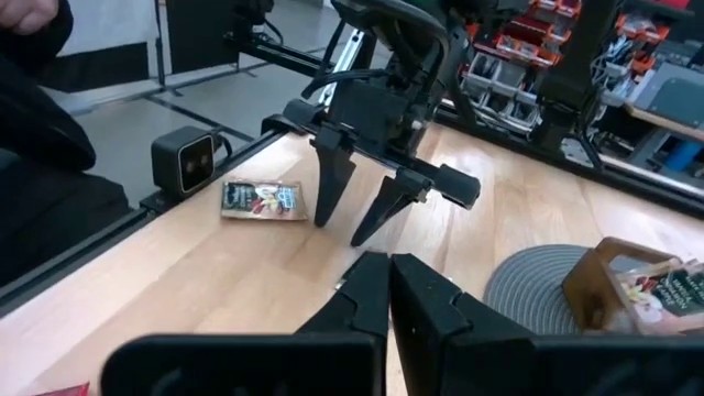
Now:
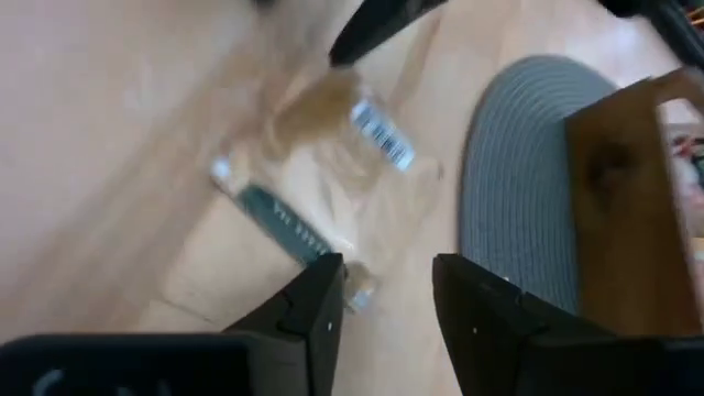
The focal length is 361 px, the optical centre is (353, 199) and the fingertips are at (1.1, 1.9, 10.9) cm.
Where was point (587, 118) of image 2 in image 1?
[572, 281]
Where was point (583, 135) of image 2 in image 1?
[573, 293]
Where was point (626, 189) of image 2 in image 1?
[607, 321]
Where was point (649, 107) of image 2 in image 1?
[598, 265]
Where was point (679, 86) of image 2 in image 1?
[610, 248]
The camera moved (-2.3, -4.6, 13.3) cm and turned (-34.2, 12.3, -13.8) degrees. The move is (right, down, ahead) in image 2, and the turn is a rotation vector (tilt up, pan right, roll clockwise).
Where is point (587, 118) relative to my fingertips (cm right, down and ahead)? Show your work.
In image 1: (572, 281)
Lens distortion: small
Without the rotation = (572, 281) rotated by (34.2, -12.3, 13.8) degrees = (480, 100)
Parallax in x = 480 − 587 = -107 px
Pixels from centre = 480 − 353 = 127 px
Depth = (focal length × move right − pixels from centre × move ahead) / parallax = (361 × (-2.3) − 127 × 13.3) / (-107) = (-830.3 − 1689.1) / (-107) = -2519.4 / (-107) = 23.5 cm
Right of the camera ≈ 15.4 cm
Down from the camera ≈ -5.4 cm
Offset = (right, down, depth) − fingertips = (15.4, -5.4, 23.5) − (1.1, 1.9, 10.9) = (14.3, -7.3, 12.6) cm
Between the fingers? no
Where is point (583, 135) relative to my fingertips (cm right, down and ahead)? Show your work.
In image 1: (573, 293)
Lens distortion: small
Without the rotation = (573, 293) rotated by (34.2, -12.3, 13.8) degrees = (475, 111)
Parallax in x = 475 − 583 = -108 px
Pixels from centre = 475 − 353 = 122 px
Depth = (focal length × move right − pixels from centre × move ahead) / parallax = (361 × (-2.3) − 122 × 13.3) / (-108) = (-830.3 − 1622.6) / (-108) = -2452.9 / (-108) = 22.7 cm
Right of the camera ≈ 14.6 cm
Down from the camera ≈ -4.1 cm
Offset = (right, down, depth) − fingertips = (14.6, -4.1, 22.7) − (1.1, 1.9, 10.9) = (13.5, -6.0, 11.8) cm
Between the fingers? no
